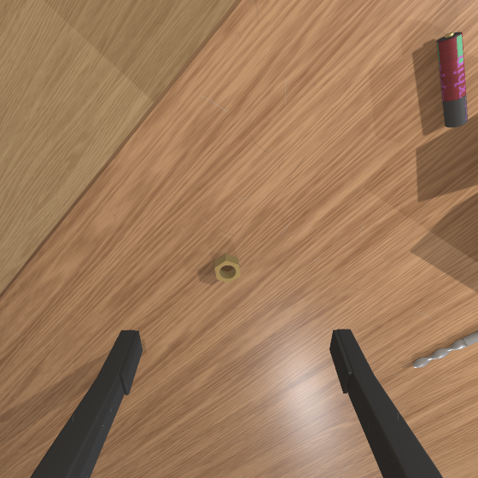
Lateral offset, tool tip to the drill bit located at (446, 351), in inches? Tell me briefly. 6.9 in to the right.
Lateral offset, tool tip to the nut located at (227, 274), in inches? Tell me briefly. 0.2 in to the left.
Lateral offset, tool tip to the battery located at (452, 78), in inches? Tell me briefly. 4.2 in to the right.
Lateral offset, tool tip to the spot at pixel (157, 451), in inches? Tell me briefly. 3.2 in to the left.
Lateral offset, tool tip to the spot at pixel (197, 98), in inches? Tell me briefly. 0.8 in to the left.
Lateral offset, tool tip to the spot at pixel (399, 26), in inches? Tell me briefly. 3.1 in to the right.
